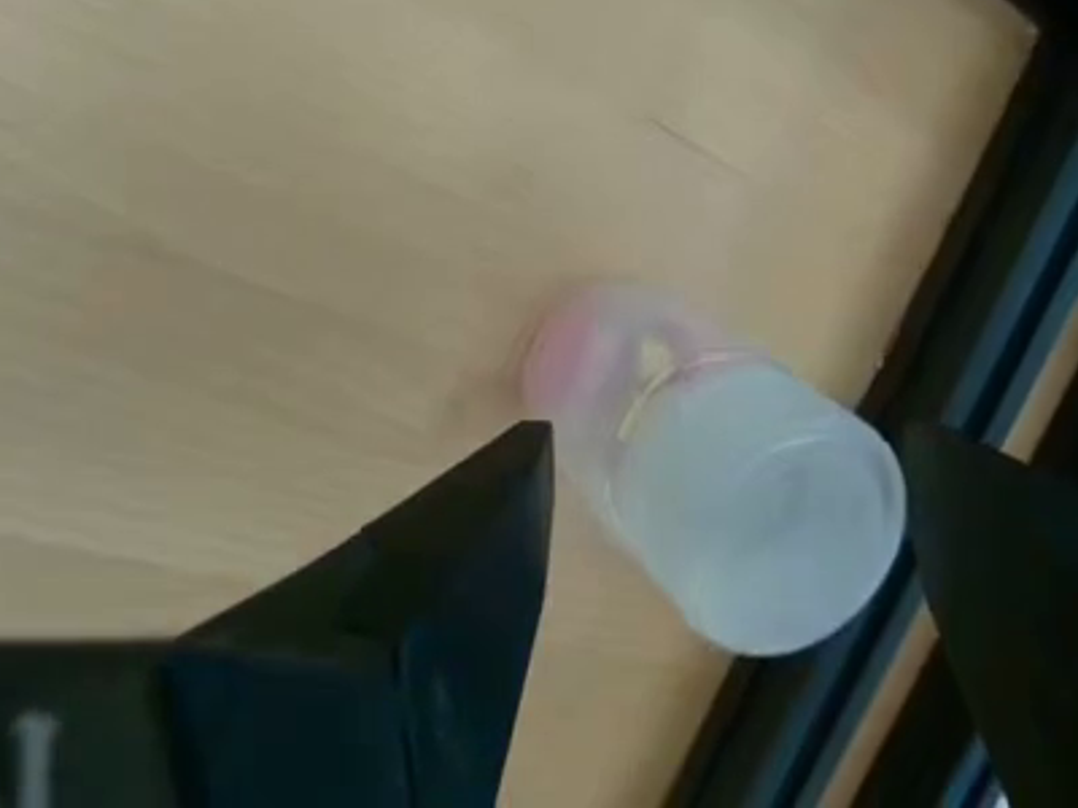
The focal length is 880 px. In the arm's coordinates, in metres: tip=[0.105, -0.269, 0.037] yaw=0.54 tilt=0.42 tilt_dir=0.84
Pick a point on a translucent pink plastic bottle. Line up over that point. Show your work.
Translucent pink plastic bottle: pixel (739, 480)
Where the gripper would land: (719, 475)
Offset right in the picture ~ -0.001 m
Offset up in the picture ~ 0.003 m
Picture right, in the arm's axes = (cos(yaw), sin(yaw)) = (cos(0.54), sin(0.54)) = (0.858, 0.514)
Picture up, in the arm's axes = (-sin(yaw), cos(yaw)) = (-0.514, 0.858)
Move = offset right * picture right + offset up * picture up = -0.001 * (0.858, 0.514) + 0.003 * (-0.514, 0.858) = (-0.002, 0.002) m
Target = tip + move = (0.105, -0.269) + (-0.002, 0.002) = (0.103, -0.267) m
Length of the move = sqrt((-0.002)**2 + 0.002**2) = 0.003 m
Lined up already (within 0.02 m)? 0.003 < 0.02, so yes
